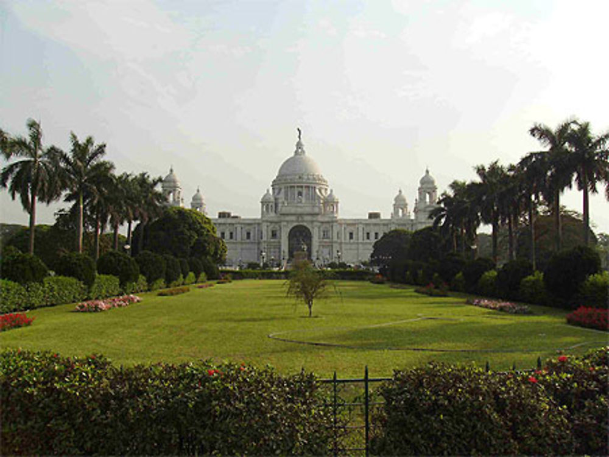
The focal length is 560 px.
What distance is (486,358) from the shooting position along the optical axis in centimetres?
1203

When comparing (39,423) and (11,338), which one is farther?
(11,338)

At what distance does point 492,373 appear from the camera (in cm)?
700

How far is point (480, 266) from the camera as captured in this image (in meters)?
35.2

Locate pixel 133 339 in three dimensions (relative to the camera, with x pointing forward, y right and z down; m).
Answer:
(14.87, -4.53, 2.96)

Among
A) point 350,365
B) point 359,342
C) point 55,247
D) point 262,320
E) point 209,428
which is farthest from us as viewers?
point 55,247

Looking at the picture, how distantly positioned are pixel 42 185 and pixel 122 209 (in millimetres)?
11641

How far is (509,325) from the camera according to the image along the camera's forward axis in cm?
1791

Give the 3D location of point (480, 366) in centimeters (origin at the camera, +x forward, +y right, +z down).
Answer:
(1109, 349, 274)

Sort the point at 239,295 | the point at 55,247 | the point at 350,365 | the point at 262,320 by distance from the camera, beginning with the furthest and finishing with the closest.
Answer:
the point at 55,247 → the point at 239,295 → the point at 262,320 → the point at 350,365

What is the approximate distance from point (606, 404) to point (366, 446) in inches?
111

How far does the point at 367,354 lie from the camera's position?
1262 centimetres

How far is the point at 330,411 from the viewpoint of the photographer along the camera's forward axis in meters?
6.79

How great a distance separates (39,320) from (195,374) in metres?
14.5

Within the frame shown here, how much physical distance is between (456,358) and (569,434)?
5900 mm

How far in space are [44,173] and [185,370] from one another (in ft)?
89.5

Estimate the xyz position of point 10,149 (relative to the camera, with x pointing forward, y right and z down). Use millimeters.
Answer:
(29688, -15601, -4195)

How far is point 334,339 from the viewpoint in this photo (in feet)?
49.5

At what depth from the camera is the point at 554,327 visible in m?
17.7

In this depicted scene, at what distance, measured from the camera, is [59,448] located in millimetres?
6281

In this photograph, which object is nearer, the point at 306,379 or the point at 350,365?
the point at 306,379

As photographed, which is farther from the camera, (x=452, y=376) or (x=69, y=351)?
(x=69, y=351)

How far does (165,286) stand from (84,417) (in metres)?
35.1
